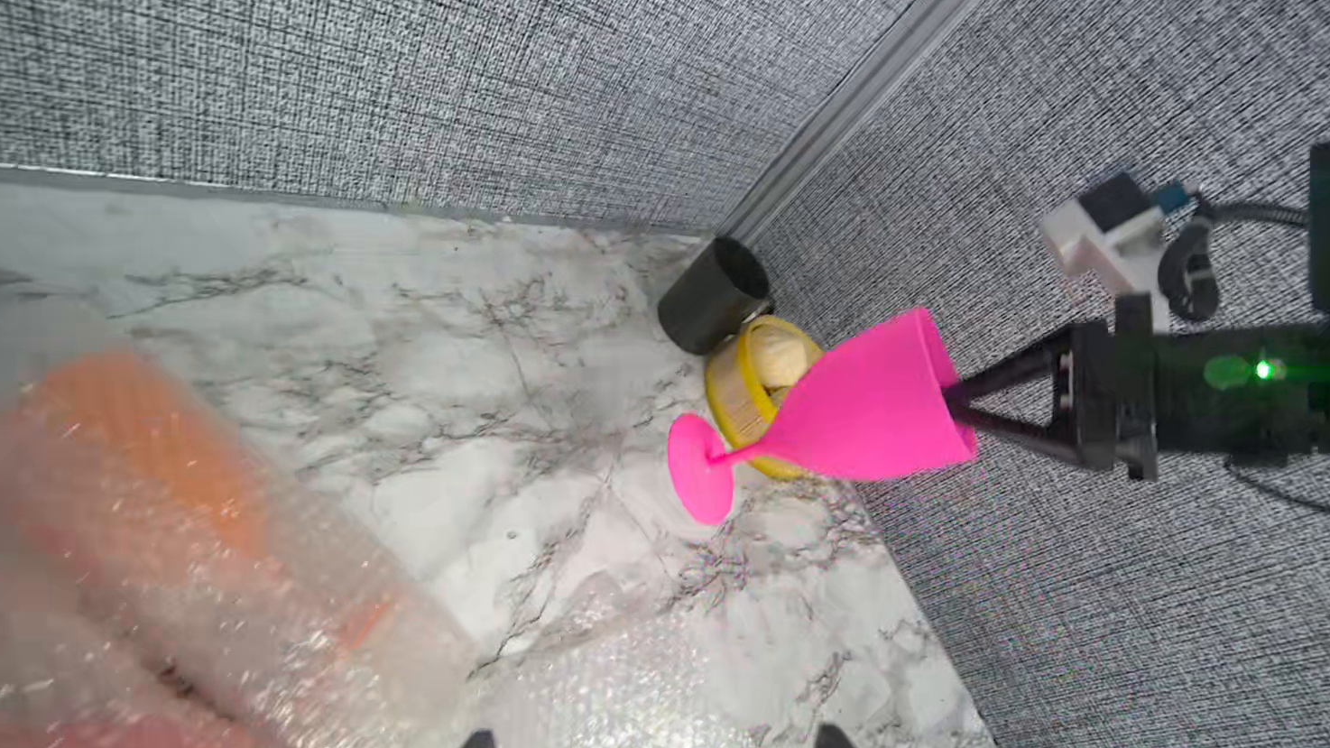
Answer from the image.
In the real world, how wide is the black mug?
a) 0.219 m
b) 0.048 m
c) 0.080 m
d) 0.132 m
c
how far away is the black mug from the camera in this shot
a) 0.159 m
b) 0.312 m
c) 0.610 m
c
Whats the length of the black mug
a) 0.067 m
b) 0.122 m
b
